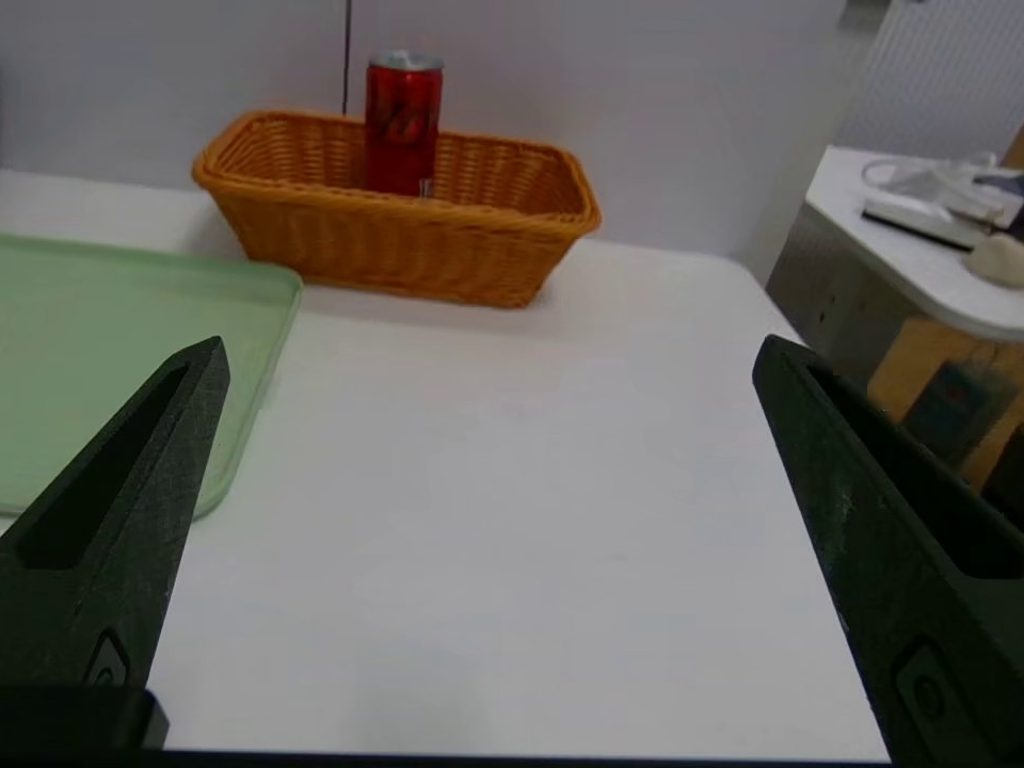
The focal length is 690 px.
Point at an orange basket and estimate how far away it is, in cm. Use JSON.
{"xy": [468, 246], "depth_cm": 49.3}
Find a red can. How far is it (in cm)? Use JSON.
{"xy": [402, 73], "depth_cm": 48.4}
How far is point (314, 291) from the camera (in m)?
0.53
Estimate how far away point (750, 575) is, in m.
0.35
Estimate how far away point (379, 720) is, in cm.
26.3
